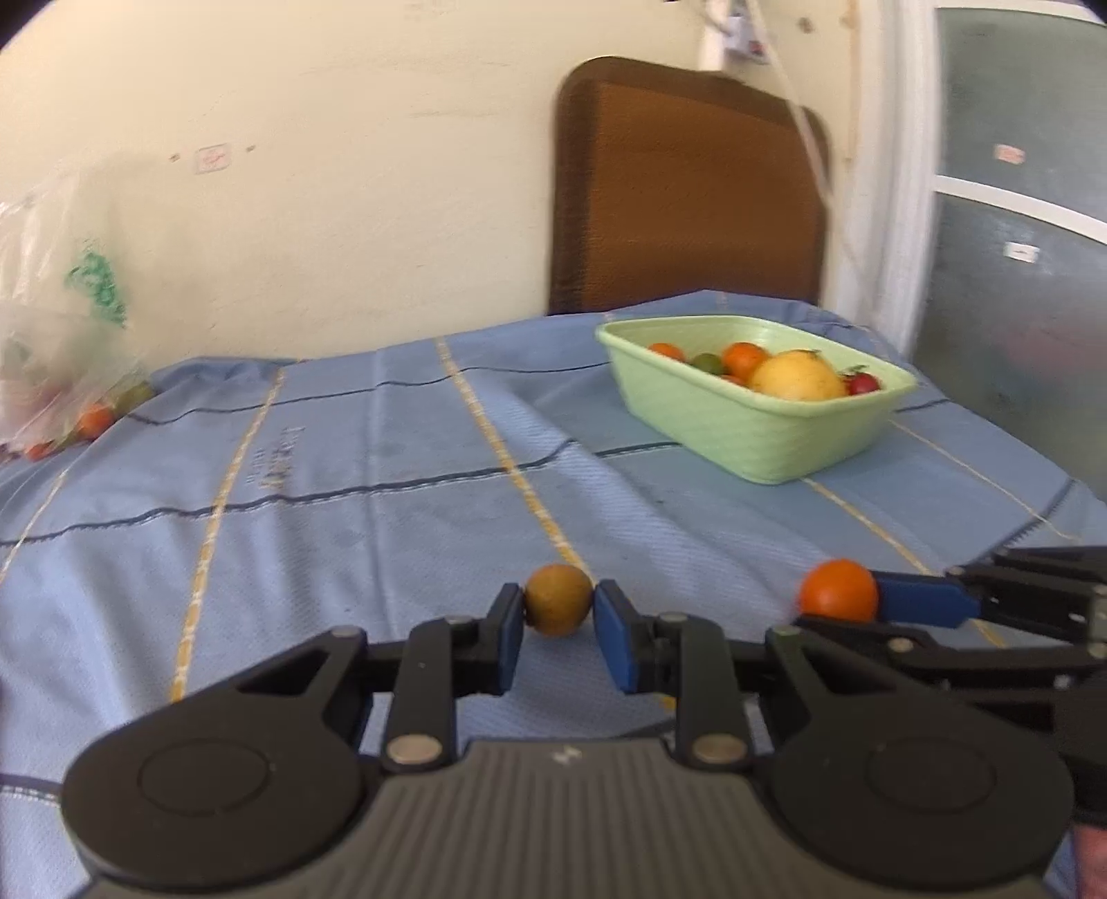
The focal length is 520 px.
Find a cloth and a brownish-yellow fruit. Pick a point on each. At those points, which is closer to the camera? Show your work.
Cloth: pixel (270, 503), depth ≈ 23.2 cm
Brownish-yellow fruit: pixel (559, 591), depth ≈ 15.0 cm
Depths: 15.0 < 23.2
Closer to the camera: brownish-yellow fruit
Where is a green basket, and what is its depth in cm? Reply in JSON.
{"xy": [762, 438], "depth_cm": 24.7}
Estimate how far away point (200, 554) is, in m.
0.193
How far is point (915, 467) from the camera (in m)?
0.297
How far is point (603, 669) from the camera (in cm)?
16.1
